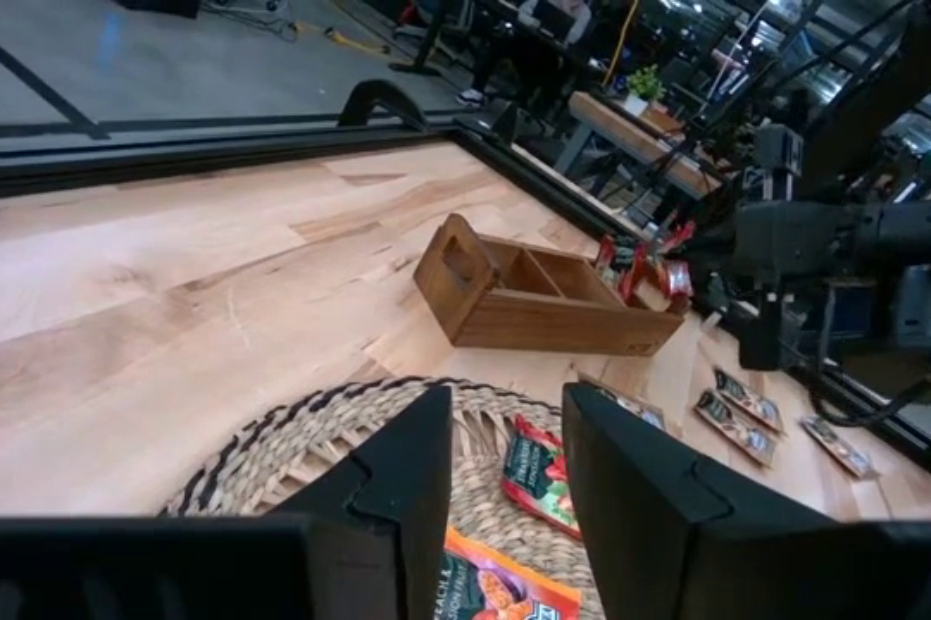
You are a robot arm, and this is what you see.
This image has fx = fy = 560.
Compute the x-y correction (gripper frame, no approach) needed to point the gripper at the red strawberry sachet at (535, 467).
3.1 cm right, 13.2 cm down

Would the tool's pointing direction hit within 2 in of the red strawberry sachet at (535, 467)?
No

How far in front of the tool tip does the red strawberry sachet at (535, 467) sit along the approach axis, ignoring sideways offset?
16.9 cm

